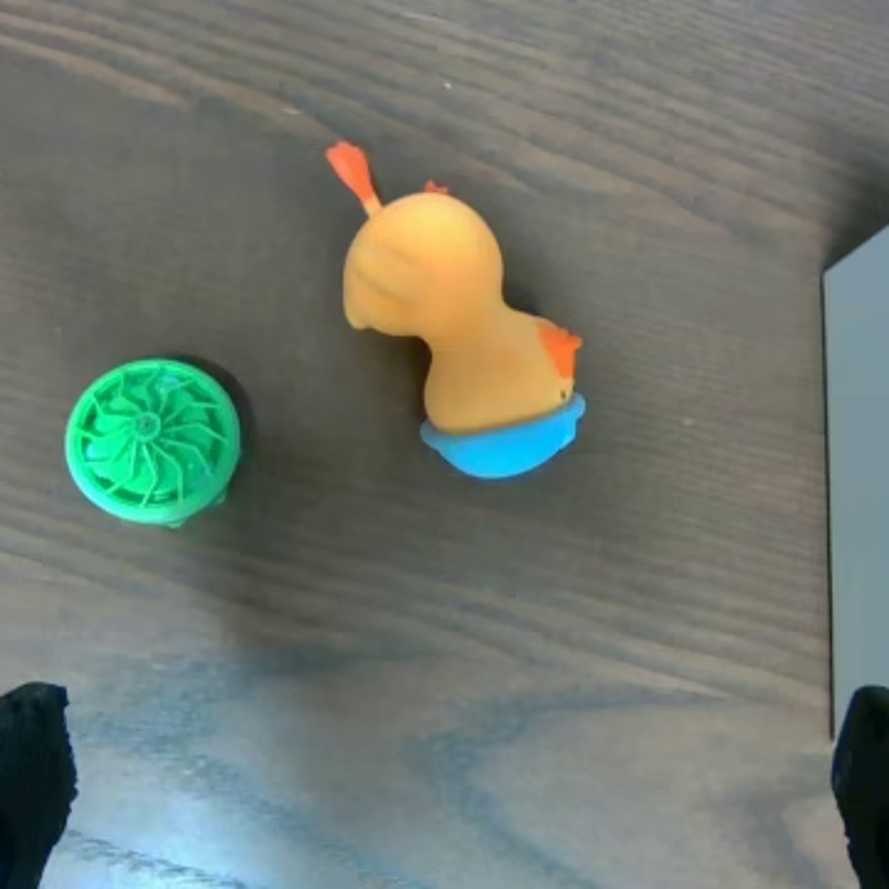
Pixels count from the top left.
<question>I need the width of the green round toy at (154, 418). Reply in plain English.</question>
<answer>Measured across, the green round toy at (154, 418) comes to 0.051 m.</answer>
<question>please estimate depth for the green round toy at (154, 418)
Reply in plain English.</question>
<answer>From where the picture was taken, the green round toy at (154, 418) is about 0.244 m away.</answer>
